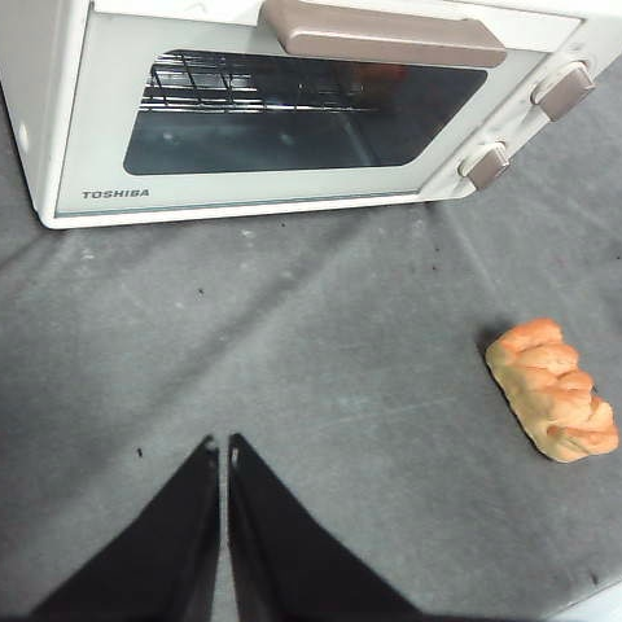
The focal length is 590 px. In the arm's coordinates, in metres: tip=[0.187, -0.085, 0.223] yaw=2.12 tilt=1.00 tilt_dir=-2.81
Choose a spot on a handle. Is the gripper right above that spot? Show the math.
Handle: at (323, 31)
Spot straight below the gripper: (99, 590)
Offset right in the picture ≈ 0.046 m
Offset up in the picture ≈ 0.188 m
Picture right, in the arm's axes = (cos(yaw), sin(yaw)) = (cos(2.12), sin(2.12)) = (-0.522, 0.853)
Picture up, in the arm's axes = (-sin(yaw), cos(yaw)) = (-0.853, -0.522)
Move = offset right × picture right + offset up × picture up = 0.046 × (-0.522, 0.853) + 0.188 × (-0.853, -0.522) = (-0.184, -0.059) m
Goal = tip + move = (0.187, -0.085) + (-0.184, -0.059) = (0.003, -0.144) m
Length of the move = √((-0.184)² + (-0.059)²) = 0.193 m
Lined up (within 0.02 m)? 0.193 ≥ 0.02, so no
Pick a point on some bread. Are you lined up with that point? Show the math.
Bread: at (568, 421)
Spot straight below the gripper: (99, 590)
Offset right in the picture ≈ 0.309 m
Offset up in the picture ≈ 0.116 m
Picture right, in the arm's axes = (cos(yaw), sin(yaw)) = (cos(2.12), sin(2.12)) = (-0.522, 0.853)
Picture up, in the arm's axes = (-sin(yaw), cos(yaw)) = (-0.853, -0.522)
Move = offset right × picture right + offset up × picture up = 0.309 × (-0.522, 0.853) + 0.116 × (-0.853, -0.522) = (-0.260, 0.203) m
Goal = tip + move = (0.187, -0.085) + (-0.260, 0.203) = (-0.073, 0.118) m
Length of the move = √((-0.260)² + 0.203²) = 0.330 m
Lined up (within 0.02 m)? 0.330 ≥ 0.02, so no
